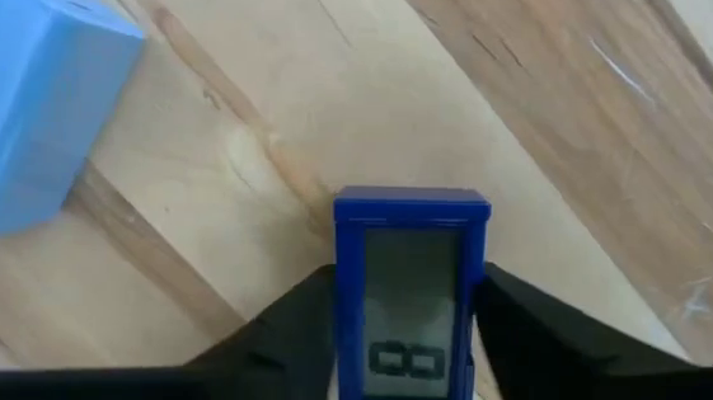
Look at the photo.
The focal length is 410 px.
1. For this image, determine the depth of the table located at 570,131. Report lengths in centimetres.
About 9.2cm from the camera.
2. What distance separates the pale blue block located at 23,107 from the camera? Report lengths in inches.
The depth is 3.2in.
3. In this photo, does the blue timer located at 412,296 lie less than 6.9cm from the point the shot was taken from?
No.
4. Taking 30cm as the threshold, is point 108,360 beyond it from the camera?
No.
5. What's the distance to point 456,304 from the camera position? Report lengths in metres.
That's 0.097m.
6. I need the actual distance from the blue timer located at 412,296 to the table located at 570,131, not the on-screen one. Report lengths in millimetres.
53mm
